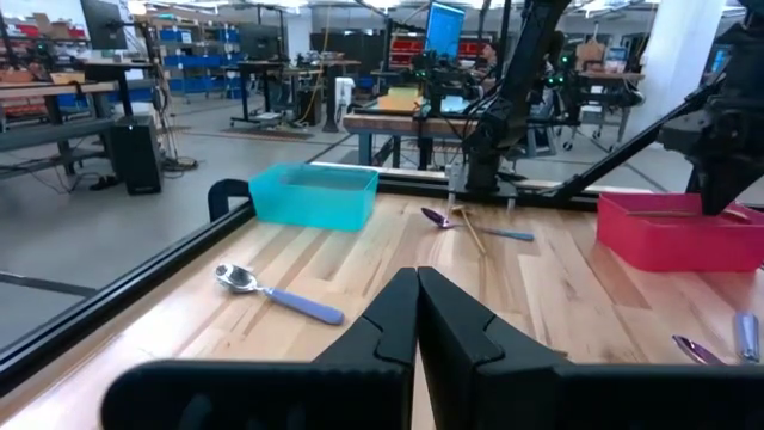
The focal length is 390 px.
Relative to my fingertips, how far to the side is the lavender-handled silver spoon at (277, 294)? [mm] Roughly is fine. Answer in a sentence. For the fingers to line up with the lavender-handled silver spoon at (277, 294), the hand should shift 126 millimeters to the left.
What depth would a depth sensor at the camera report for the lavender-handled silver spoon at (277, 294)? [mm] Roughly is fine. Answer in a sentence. The z-distance from the camera to the lavender-handled silver spoon at (277, 294) is 414 millimeters.
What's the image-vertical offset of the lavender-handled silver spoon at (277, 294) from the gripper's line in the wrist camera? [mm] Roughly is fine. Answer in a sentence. In the wrist view, the vertical jog that puts the tool tip in line with the lavender-handled silver spoon at (277, 294) is 162 millimeters down.
